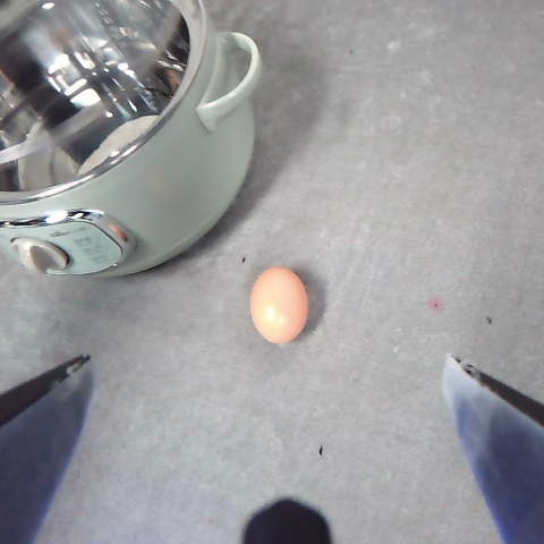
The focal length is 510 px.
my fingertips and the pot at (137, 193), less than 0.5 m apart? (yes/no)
Yes
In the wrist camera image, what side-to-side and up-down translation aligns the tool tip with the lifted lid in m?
About 0.196 m to the left and 0.065 m up.
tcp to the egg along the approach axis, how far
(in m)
0.218 m or so.
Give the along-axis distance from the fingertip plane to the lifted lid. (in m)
0.369 m from the fingertips.
